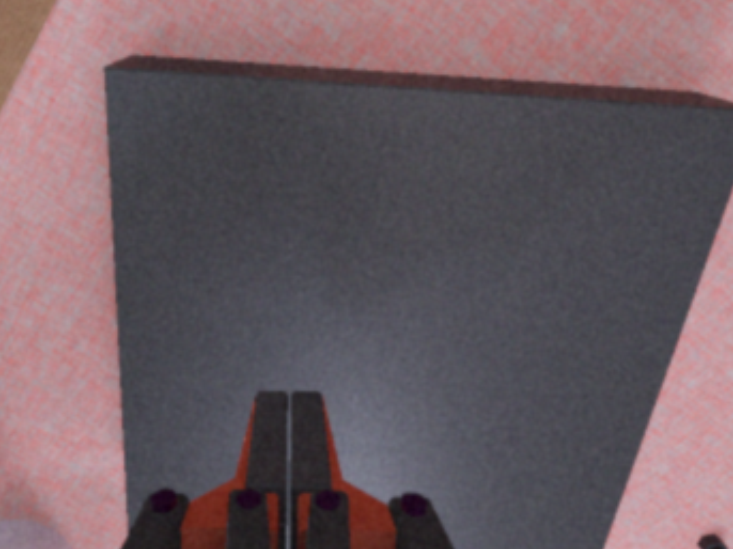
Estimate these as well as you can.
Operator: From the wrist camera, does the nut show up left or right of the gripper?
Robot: That's right.
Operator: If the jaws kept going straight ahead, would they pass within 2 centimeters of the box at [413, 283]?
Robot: No
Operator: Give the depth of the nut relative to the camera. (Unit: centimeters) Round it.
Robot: About 26 centimeters.
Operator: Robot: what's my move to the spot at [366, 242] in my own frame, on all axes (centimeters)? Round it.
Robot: About 2 centimeters to the right, 4 centimeters up and 4 centimeters forward.
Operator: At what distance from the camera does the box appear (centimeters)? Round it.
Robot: Roughly 19 centimeters.
